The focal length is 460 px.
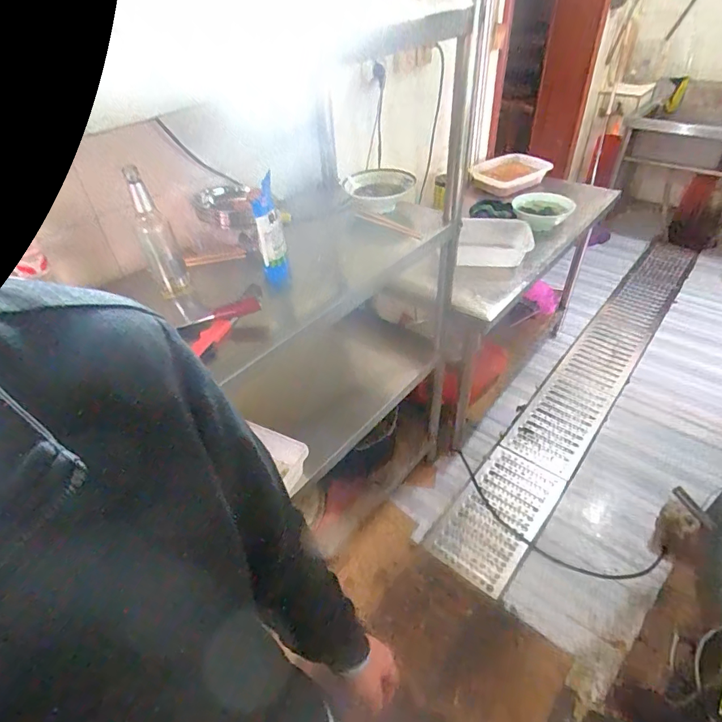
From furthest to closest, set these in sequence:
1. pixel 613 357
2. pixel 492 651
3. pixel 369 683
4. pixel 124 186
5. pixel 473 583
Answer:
1. pixel 613 357
2. pixel 473 583
3. pixel 492 651
4. pixel 124 186
5. pixel 369 683

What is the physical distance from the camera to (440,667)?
1.38 metres

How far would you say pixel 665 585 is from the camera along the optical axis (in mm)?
1445

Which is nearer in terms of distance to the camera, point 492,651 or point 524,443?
point 492,651

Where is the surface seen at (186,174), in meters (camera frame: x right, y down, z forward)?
(-0.399, -0.427, 1.043)

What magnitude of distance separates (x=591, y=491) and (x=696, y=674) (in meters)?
0.69

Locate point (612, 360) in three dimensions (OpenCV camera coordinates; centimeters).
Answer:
(132.8, -0.1, 240.2)

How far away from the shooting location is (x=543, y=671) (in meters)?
1.31

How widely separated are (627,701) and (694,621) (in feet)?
1.12

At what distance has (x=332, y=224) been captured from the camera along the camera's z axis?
1.36 m

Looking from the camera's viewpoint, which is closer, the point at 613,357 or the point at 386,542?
the point at 386,542

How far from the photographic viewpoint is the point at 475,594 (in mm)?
1505

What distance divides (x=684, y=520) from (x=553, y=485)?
0.43 meters

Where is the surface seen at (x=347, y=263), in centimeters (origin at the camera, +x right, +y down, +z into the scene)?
(-4.2, -29.9, 139.2)

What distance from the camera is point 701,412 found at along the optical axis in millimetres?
2082

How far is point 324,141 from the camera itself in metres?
1.19

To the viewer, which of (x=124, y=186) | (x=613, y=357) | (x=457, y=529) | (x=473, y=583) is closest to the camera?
(x=124, y=186)

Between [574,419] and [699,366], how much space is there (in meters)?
0.87

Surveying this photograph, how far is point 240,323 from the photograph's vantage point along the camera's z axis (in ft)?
2.83

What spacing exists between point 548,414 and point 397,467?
0.81 m

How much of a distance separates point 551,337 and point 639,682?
1.65 m

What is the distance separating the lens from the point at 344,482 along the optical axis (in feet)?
5.11

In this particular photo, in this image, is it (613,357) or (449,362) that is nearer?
(449,362)
